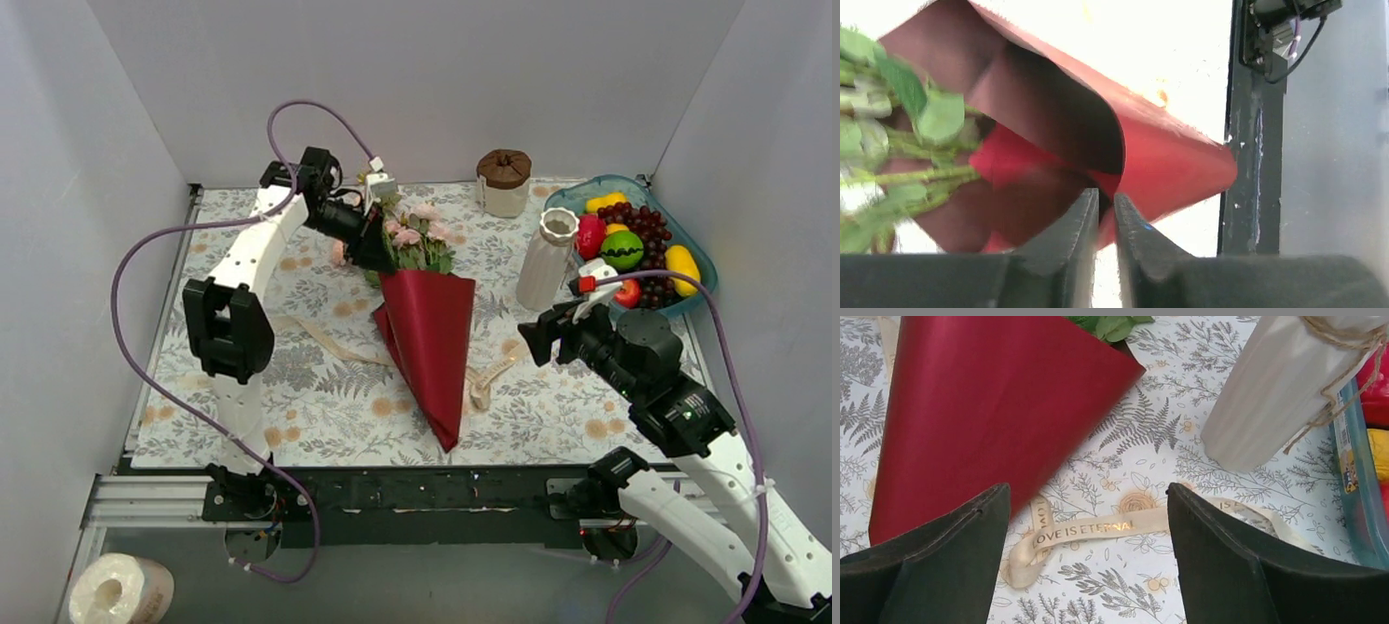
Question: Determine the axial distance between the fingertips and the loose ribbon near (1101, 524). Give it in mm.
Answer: 104

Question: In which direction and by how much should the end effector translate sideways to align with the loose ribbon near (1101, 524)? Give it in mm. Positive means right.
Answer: +12

